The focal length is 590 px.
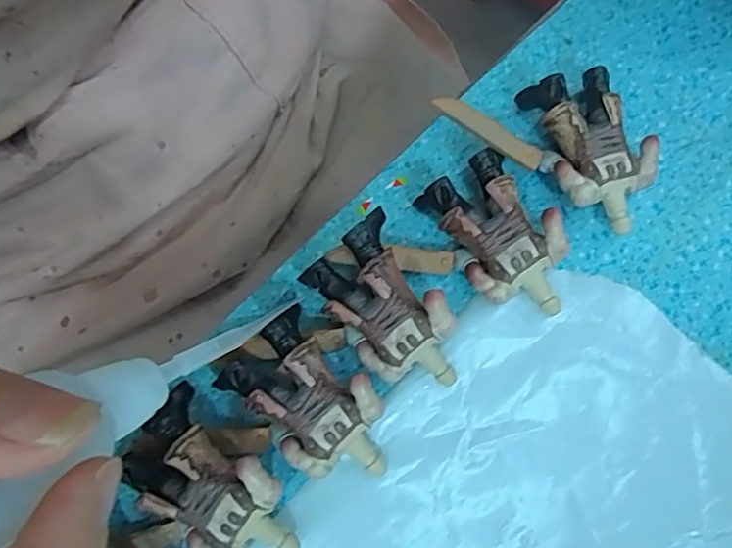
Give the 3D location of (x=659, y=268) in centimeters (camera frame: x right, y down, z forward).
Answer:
(10.6, -0.2, 20.6)

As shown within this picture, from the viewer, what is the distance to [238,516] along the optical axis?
0.18m

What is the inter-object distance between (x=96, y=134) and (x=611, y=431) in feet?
0.87

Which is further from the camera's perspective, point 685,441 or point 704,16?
point 704,16

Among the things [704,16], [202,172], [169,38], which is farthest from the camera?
[202,172]

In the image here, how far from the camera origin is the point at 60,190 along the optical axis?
310 mm

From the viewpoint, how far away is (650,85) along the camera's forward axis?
0.23 metres

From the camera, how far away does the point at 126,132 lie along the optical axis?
30.3 centimetres

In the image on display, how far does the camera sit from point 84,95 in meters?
0.29

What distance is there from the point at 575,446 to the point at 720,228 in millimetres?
97

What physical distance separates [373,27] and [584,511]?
339 mm

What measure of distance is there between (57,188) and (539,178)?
0.24 m

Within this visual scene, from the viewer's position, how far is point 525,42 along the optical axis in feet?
0.78

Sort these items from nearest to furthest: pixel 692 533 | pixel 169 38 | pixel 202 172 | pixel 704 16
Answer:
pixel 692 533, pixel 704 16, pixel 169 38, pixel 202 172

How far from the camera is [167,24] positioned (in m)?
0.30

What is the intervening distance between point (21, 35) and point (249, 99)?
11.7 centimetres

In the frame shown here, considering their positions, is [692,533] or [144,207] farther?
[144,207]

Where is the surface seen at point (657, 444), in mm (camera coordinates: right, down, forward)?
(98, 58, 192)

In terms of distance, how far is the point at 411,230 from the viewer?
221 mm

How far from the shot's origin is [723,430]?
0.19 metres

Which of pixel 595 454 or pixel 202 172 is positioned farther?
pixel 202 172

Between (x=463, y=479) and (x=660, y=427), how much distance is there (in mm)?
69

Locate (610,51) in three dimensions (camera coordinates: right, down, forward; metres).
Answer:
(0.098, -0.090, 0.232)
